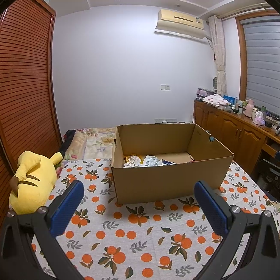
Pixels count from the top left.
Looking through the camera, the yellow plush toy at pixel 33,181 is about 41 cm away.
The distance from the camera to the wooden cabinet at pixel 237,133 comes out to 130 cm.
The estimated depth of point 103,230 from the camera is 23 cm.
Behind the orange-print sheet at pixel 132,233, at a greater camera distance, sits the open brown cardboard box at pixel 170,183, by 5 cm.
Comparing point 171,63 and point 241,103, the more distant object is point 171,63.
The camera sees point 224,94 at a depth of 179 cm.
